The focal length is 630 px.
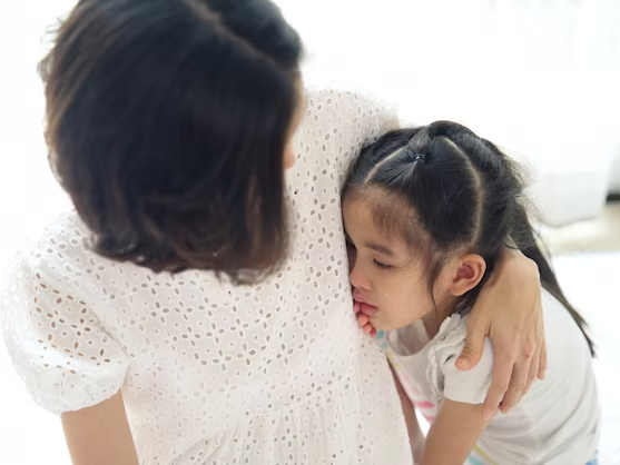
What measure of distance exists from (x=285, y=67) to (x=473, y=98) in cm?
103

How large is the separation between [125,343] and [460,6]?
3.21ft

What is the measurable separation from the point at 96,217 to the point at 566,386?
0.65m

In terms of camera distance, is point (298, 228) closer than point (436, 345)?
Yes

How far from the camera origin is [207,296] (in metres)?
0.57

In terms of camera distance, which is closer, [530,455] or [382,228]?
[382,228]

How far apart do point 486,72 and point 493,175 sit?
0.74 metres

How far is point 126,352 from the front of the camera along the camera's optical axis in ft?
1.84

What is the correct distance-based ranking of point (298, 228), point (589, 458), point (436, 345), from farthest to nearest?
point (589, 458), point (436, 345), point (298, 228)

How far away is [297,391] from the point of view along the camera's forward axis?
0.67m

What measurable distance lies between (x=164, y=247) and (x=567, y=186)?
1.30 meters

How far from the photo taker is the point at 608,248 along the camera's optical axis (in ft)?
4.85

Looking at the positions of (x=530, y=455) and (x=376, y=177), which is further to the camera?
(x=530, y=455)

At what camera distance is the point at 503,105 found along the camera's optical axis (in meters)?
1.39

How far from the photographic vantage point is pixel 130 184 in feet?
1.29

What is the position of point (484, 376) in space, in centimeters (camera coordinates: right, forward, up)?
(20, 71, -16)

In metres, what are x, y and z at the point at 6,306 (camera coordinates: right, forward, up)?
(-0.25, 0.52, -0.06)

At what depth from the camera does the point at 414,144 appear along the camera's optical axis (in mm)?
653

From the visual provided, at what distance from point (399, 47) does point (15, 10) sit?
0.68 metres

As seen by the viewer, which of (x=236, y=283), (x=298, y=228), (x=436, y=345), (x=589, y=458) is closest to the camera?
(x=236, y=283)

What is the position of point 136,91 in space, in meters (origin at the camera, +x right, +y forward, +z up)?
(-0.10, 0.37, 0.08)

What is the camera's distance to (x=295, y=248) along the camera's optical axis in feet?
2.04

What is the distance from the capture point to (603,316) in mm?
1272
